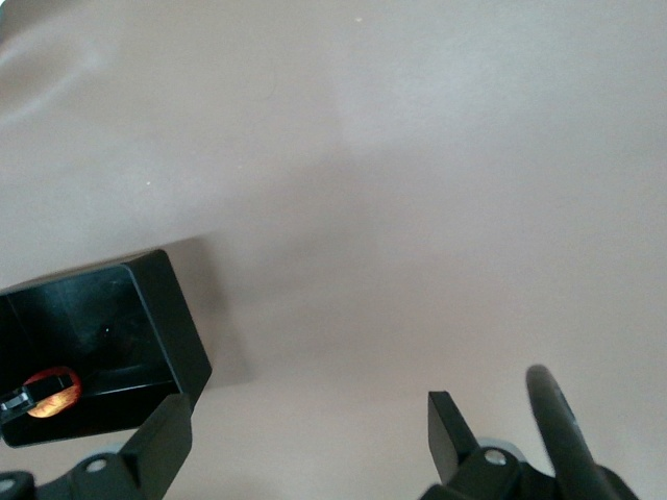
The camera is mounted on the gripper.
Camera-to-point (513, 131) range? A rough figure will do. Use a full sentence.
The camera's distance to point (513, 131) comes out to 20 inches.
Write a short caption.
A black box with a red and orange object inside sits on a pale surface, with gripper fingers at the bottom of the view.
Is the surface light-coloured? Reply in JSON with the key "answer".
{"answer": "yes"}
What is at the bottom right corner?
a black gripper finger
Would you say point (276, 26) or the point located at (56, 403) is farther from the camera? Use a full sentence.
When point (276, 26) and the point located at (56, 403) are compared by camera distance, the farther is the point located at (56, 403).
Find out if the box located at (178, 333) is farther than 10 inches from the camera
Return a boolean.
True
